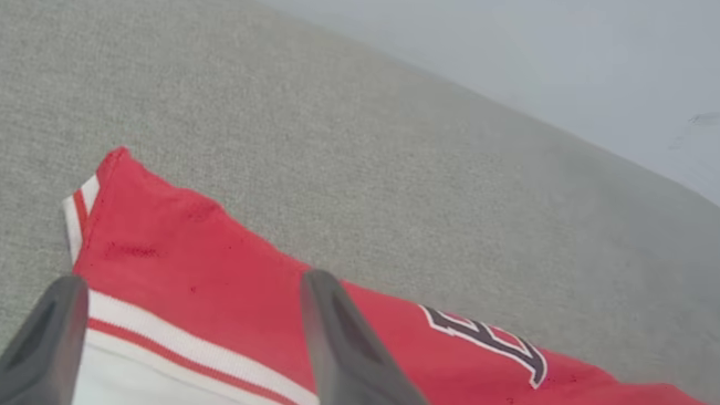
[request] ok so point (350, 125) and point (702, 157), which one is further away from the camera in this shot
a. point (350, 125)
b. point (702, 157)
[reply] b
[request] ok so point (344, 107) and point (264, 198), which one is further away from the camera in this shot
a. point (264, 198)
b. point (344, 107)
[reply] b
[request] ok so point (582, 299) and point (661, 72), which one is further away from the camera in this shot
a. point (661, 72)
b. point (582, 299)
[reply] a
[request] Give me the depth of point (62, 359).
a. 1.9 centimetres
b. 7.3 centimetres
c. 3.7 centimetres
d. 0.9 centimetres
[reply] b
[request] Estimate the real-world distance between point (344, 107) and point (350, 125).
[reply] 1.7 centimetres
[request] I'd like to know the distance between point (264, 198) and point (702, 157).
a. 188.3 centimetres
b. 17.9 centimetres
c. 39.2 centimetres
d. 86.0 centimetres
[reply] d
